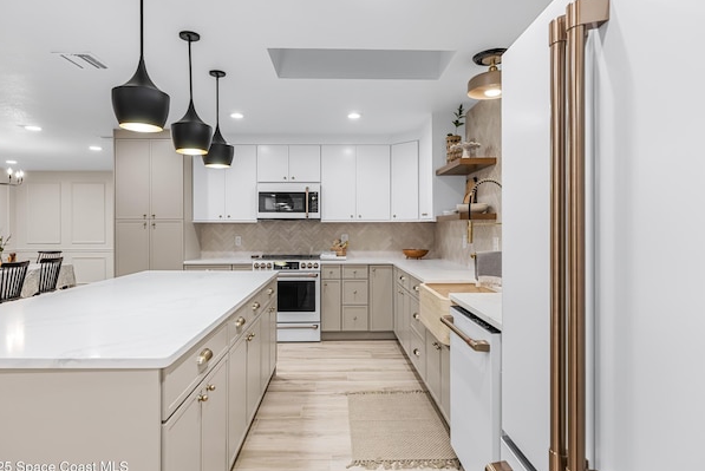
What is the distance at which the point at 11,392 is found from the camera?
1143mm

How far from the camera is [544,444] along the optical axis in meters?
0.96

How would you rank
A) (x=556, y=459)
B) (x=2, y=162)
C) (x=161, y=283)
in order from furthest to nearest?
(x=2, y=162) → (x=161, y=283) → (x=556, y=459)

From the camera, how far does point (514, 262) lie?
114cm

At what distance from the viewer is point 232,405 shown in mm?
1992

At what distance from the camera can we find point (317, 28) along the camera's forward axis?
8.07 feet

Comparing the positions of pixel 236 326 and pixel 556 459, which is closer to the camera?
pixel 556 459

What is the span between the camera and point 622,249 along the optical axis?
2.28 ft

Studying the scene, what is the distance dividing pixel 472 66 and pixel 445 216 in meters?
1.25

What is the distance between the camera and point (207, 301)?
2026 mm

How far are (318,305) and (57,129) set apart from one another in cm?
370

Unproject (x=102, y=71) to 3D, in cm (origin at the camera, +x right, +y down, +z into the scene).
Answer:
(-184, -120, 305)

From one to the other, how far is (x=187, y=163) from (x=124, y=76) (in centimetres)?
175

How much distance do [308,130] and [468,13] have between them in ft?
9.10

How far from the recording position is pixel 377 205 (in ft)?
16.5

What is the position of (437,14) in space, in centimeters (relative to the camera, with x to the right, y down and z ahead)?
(46, -121, 231)

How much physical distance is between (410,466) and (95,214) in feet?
27.0

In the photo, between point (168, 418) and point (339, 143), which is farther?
point (339, 143)

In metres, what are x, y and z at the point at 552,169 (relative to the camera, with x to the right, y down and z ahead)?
(0.39, -0.13, 0.82)

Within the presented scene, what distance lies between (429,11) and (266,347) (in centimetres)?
239

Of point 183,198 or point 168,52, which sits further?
point 183,198

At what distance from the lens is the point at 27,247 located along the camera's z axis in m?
8.18

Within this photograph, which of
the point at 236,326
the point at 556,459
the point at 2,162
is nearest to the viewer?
the point at 556,459
